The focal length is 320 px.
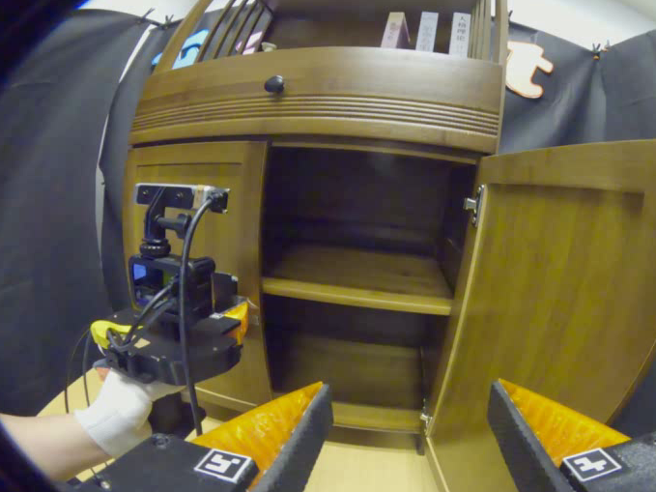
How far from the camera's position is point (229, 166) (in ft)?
1.270

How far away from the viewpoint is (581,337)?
13.2 cm

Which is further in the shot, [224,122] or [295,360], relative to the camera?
[295,360]

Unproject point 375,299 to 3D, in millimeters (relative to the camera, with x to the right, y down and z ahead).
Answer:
(63, 82, 411)

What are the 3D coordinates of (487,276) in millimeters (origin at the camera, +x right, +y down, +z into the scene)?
(173, 37, 304)

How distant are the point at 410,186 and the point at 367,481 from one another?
2.396ft

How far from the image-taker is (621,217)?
0.350ft

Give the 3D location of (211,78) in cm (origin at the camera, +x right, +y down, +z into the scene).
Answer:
(-18.9, -27.3, 37.0)

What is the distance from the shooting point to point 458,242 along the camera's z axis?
0.439m

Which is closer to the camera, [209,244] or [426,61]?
[426,61]

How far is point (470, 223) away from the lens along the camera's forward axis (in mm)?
361

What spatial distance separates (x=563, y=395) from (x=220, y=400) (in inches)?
21.50

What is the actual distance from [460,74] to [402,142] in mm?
131

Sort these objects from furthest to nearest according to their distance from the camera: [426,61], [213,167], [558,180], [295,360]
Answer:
[295,360], [213,167], [426,61], [558,180]

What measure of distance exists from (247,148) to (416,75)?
0.234 meters

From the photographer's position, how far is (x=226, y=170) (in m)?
0.389

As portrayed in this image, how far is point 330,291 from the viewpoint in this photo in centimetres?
43.1

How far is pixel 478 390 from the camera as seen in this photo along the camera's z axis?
0.281 m

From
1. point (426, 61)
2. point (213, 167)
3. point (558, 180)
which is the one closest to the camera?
point (558, 180)

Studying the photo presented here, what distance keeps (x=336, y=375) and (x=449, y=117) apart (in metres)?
0.598

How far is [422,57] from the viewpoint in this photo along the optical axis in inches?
12.42

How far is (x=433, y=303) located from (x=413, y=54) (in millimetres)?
385

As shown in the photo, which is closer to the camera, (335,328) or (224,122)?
(224,122)
